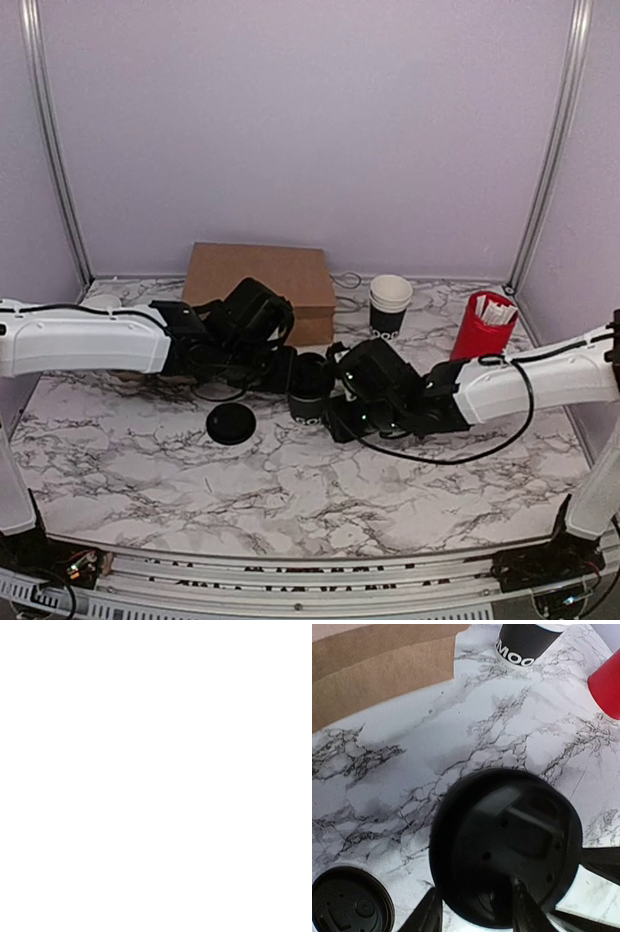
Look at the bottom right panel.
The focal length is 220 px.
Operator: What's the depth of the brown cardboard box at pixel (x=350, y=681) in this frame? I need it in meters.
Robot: about 0.181 m
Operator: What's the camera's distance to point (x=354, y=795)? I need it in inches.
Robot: about 7.8 in
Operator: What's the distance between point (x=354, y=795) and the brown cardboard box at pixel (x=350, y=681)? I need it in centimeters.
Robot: about 11.4 cm
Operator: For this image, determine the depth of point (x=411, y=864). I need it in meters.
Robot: about 0.193 m
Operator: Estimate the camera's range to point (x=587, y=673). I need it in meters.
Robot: about 0.343 m
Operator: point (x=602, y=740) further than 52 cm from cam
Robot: no
